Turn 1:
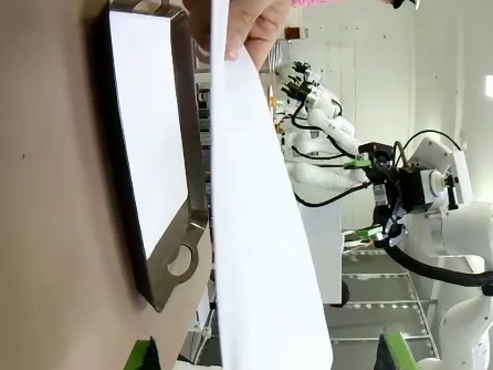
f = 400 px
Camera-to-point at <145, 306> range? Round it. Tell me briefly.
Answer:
About 51 centimetres from the camera.
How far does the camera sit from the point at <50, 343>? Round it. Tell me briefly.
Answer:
30 centimetres or so.
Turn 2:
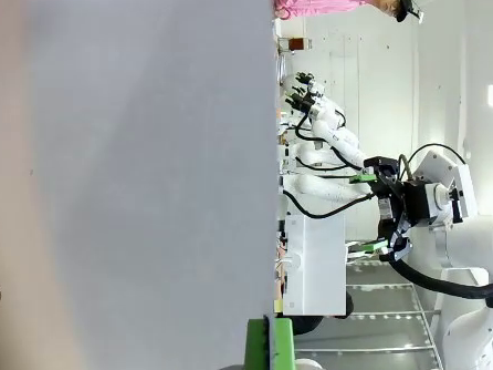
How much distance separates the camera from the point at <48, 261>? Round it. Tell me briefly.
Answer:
About 30 centimetres from the camera.
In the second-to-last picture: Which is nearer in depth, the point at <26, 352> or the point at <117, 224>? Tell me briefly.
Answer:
The point at <26, 352>, I think.
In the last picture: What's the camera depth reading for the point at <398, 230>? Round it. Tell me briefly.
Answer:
Looks like 55 centimetres.
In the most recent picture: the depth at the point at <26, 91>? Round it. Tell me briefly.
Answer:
It's 27 centimetres away.
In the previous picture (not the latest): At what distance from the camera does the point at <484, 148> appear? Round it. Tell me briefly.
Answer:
Looks like 304 centimetres.
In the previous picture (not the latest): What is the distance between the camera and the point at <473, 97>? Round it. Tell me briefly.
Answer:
Looks like 317 centimetres.
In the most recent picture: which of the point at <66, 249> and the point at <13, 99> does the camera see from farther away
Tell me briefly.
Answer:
It's the point at <66, 249>.
